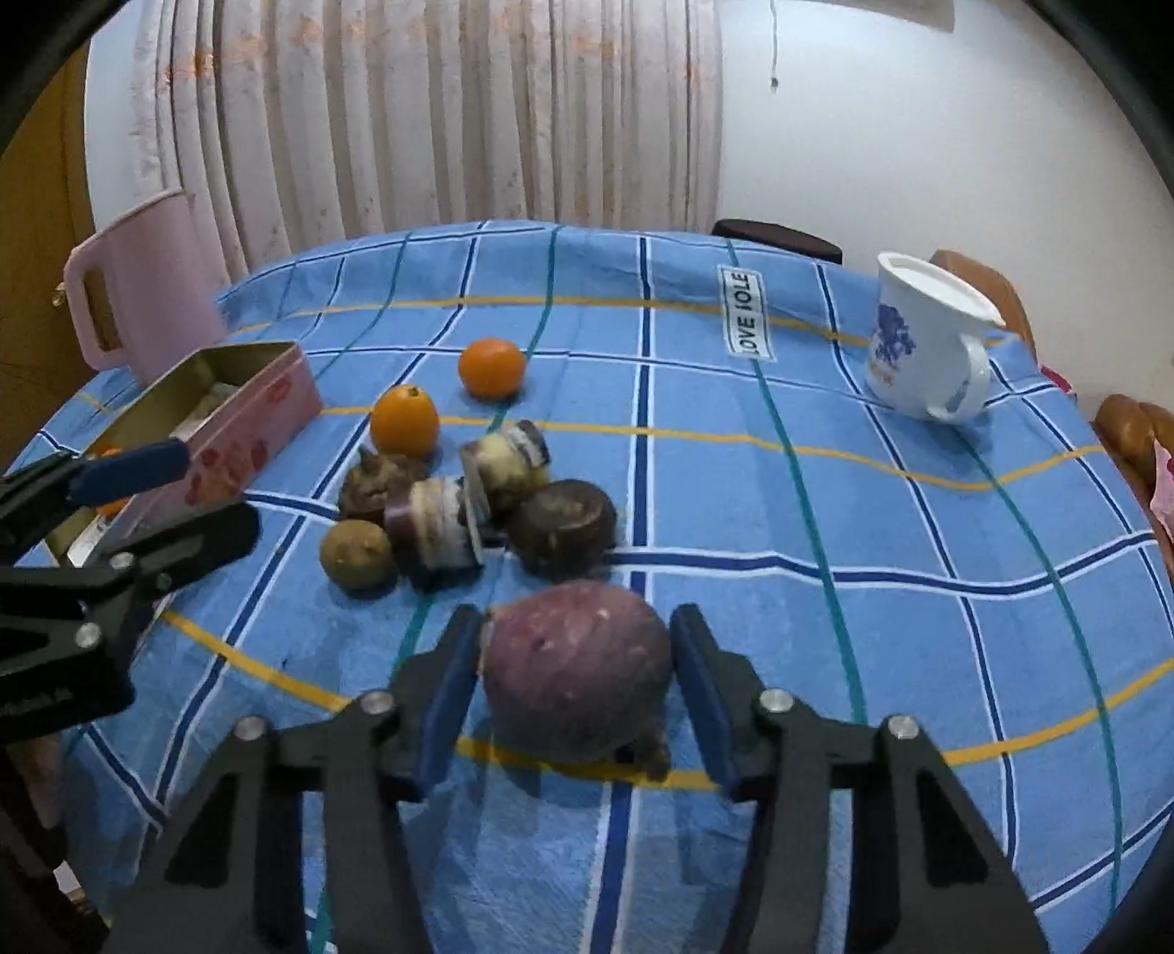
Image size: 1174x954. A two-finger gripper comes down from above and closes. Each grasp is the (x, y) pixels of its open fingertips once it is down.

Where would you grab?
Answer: [[527, 586], [559, 450]]

